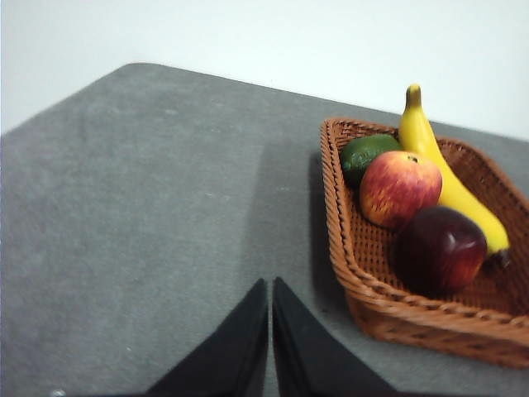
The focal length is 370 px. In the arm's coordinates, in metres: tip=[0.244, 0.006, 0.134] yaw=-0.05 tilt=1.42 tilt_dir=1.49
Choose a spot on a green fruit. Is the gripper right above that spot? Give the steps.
Green fruit: pixel (369, 153)
Where the gripper would land: below the image
Error right in the image ~ 0.110 m
Error up in the image ~ 0.266 m
Image right, in the arm's axes = (cos(yaw), sin(yaw)) = (cos(-0.05), sin(-0.05)) = (0.999, -0.050)
Image up, in the arm's axes = (-sin(yaw), cos(yaw)) = (0.050, 0.999)
Move = error right * image right + error up * image up = 0.110 * (0.999, -0.050) + 0.266 * (0.050, 0.999) = (0.123, 0.260) m
Goal = tip + move = (0.244, 0.006) + (0.123, 0.260) = (0.367, 0.266) m
Length of the move = sqrt(0.123**2 + 0.260**2) = 0.288 m
Lined up (within 0.02 m)? 0.288 >= 0.02, so no
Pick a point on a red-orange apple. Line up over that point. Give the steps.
Red-orange apple: pixel (400, 187)
Where the gripper would land: below the image
Error right in the image ~ 0.121 m
Error up in the image ~ 0.194 m
Image right, in the arm's axes = (cos(yaw), sin(yaw)) = (cos(-0.05), sin(-0.05)) = (0.999, -0.050)
Image up, in the arm's axes = (-sin(yaw), cos(yaw)) = (0.050, 0.999)
Move = error right * image right + error up * image up = 0.121 * (0.999, -0.050) + 0.194 * (0.050, 0.999) = (0.131, 0.188) m
Goal = tip + move = (0.244, 0.006) + (0.131, 0.188) = (0.375, 0.194) m
Length of the move = sqrt(0.131**2 + 0.188**2) = 0.229 m
Lined up before the move (within 0.02 m)? 0.229 >= 0.02, so no
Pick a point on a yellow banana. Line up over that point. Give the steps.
Yellow banana: pixel (459, 196)
Where the gripper would land: below the image
Error right in the image ~ 0.191 m
Error up in the image ~ 0.219 m
Image right, in the arm's axes = (cos(yaw), sin(yaw)) = (cos(-0.05), sin(-0.05)) = (0.999, -0.050)
Image up, in the arm's axes = (-sin(yaw), cos(yaw)) = (0.050, 0.999)
Move = error right * image right + error up * image up = 0.191 * (0.999, -0.050) + 0.219 * (0.050, 0.999) = (0.202, 0.209) m
Goal = tip + move = (0.244, 0.006) + (0.202, 0.209) = (0.446, 0.215) m
Length of the move = sqrt(0.202**2 + 0.209**2) = 0.291 m
Lined up before the move (within 0.02 m)? 0.291 >= 0.02, so no
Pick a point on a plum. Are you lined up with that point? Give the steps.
Plum: pixel (440, 249)
Where the gripper would land: below the image
Error right in the image ~ 0.133 m
Error up in the image ~ 0.123 m
Image right, in the arm's axes = (cos(yaw), sin(yaw)) = (cos(-0.05), sin(-0.05)) = (0.999, -0.050)
Image up, in the arm's axes = (-sin(yaw), cos(yaw)) = (0.050, 0.999)
Move = error right * image right + error up * image up = 0.133 * (0.999, -0.050) + 0.123 * (0.050, 0.999) = (0.139, 0.116) m
Goal = tip + move = (0.244, 0.006) + (0.139, 0.116) = (0.383, 0.122) m
Length of the move = sqrt(0.139**2 + 0.116**2) = 0.181 m
Lined up (within 0.02 m)? 0.181 >= 0.02, so no
